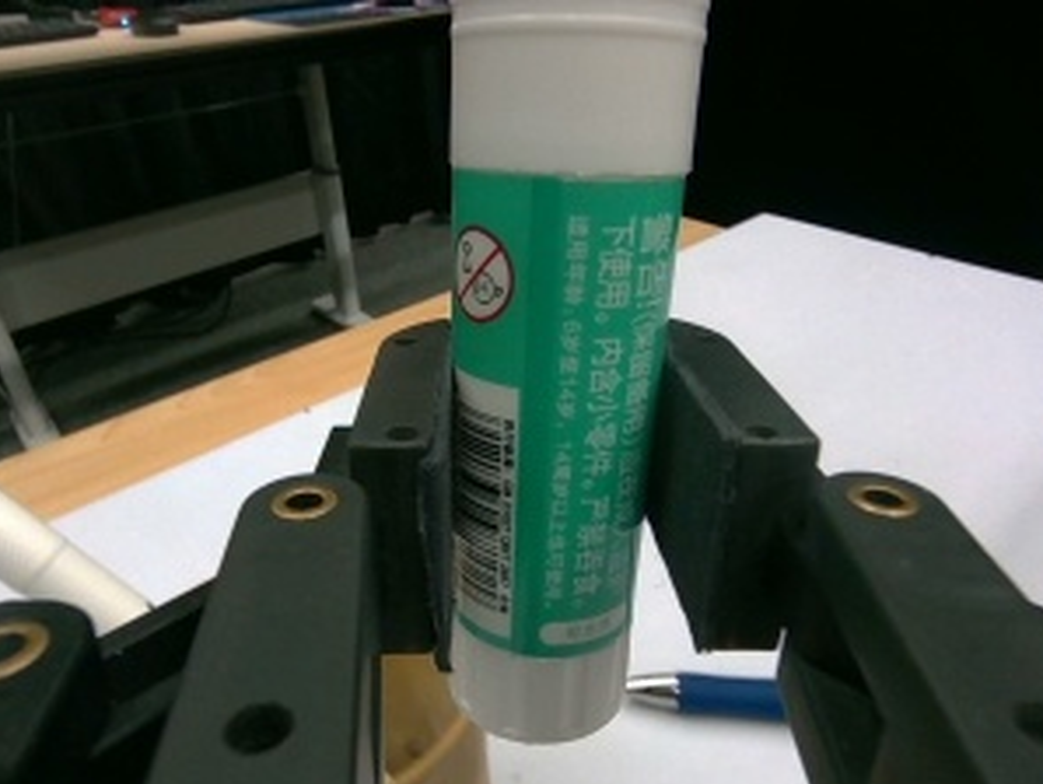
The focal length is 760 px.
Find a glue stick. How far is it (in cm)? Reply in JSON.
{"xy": [572, 68], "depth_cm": 6.7}
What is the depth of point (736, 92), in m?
1.078
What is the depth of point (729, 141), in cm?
111.9
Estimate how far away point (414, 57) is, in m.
2.189
